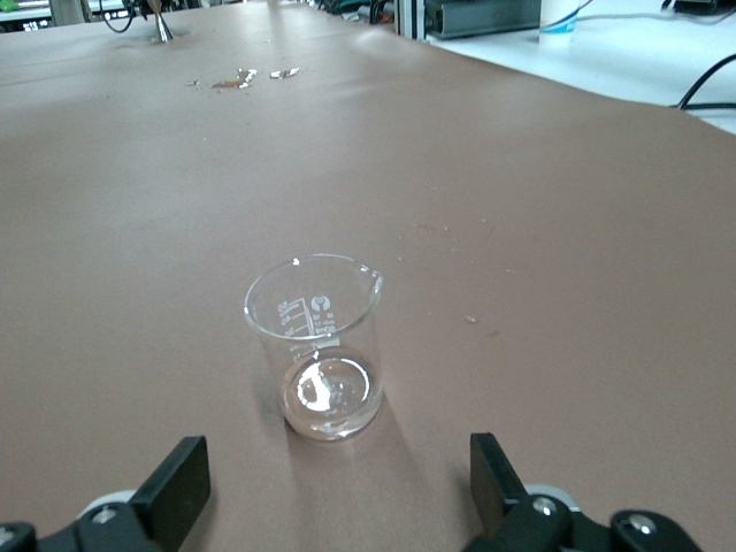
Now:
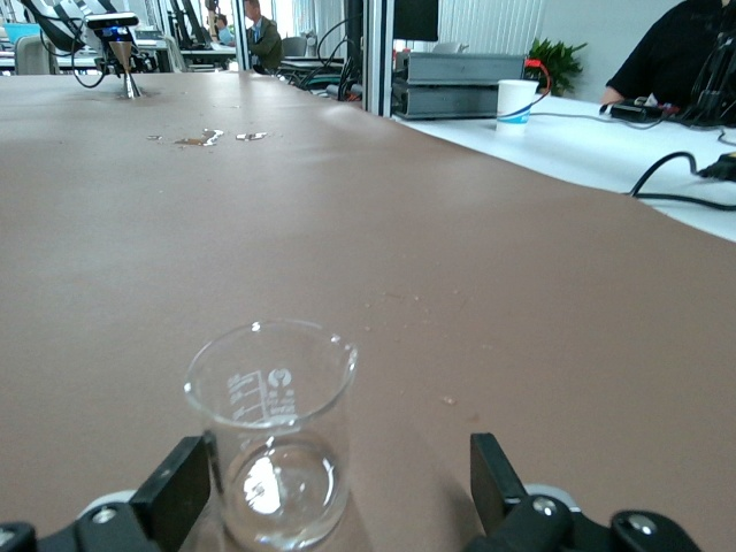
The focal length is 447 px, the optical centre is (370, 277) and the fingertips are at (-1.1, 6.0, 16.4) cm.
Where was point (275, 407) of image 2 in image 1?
[319, 327]
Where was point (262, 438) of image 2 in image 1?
[310, 351]
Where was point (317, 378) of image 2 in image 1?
[350, 301]
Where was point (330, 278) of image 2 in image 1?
[365, 213]
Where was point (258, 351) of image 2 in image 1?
[301, 282]
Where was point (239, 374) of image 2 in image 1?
[287, 301]
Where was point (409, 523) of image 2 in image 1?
[433, 417]
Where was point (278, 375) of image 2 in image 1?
[319, 301]
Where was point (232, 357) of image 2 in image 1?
[280, 287]
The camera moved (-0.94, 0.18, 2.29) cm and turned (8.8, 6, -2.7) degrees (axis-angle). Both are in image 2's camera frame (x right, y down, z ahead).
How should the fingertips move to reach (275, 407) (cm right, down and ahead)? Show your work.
Same point in image 1: (319, 327)
Lens distortion: small, but the point shifts too little to triangulate reliably
Depth ≈ 17.9 cm
Right of the camera = (x − centre x) × depth ÷ focal length = (275 − 370) × 17.9 ÷ 447 = -3.8 cm
Down from the camera = (y − centre y) × depth ÷ focal length = (407 − 277) × 17.9 ÷ 447 = 5.2 cm
Offset = (right, down, depth) − fingertips = (-3.8, 5.2, 17.9) − (-1.1, 6.0, 16.4) = (-2.7, -0.8, 1.5) cm
Would the fingertips close on that exact spot? no
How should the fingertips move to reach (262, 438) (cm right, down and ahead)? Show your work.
Same point in image 1: (310, 351)
Lens distortion: small, but the point shifts too little to triangulate reliably
Depth ≈ 16.5 cm
Right of the camera = (x − centre x) × depth ÷ focal length = (262 − 370) × 16.5 ÷ 447 = -4.0 cm
Down from the camera = (y − centre y) × depth ÷ focal length = (438 − 277) × 16.5 ÷ 447 = 5.9 cm
Offset = (right, down, depth) − fingertips = (-4.0, 5.9, 16.5) − (-1.1, 6.0, 16.4) = (-2.9, -0.1, 0.1) cm
Would the fingertips close on that exact spot? maybe
